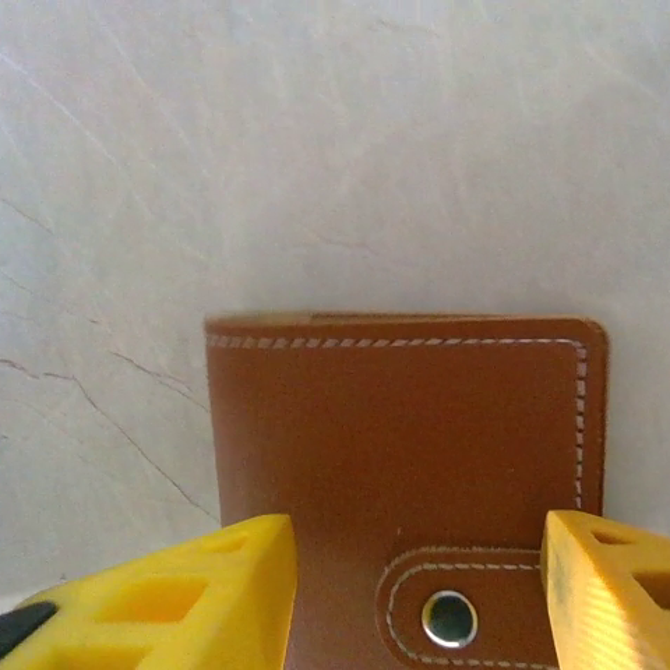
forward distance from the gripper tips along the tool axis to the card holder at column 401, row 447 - 10 millimeters.
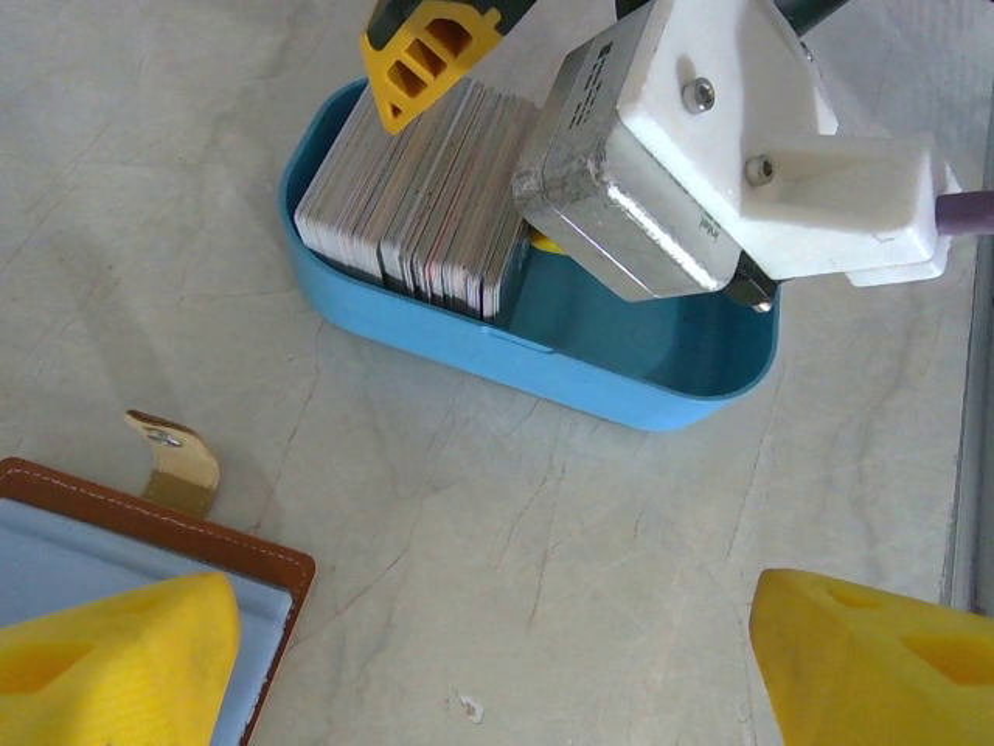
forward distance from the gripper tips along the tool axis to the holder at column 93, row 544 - 75 millimeters.
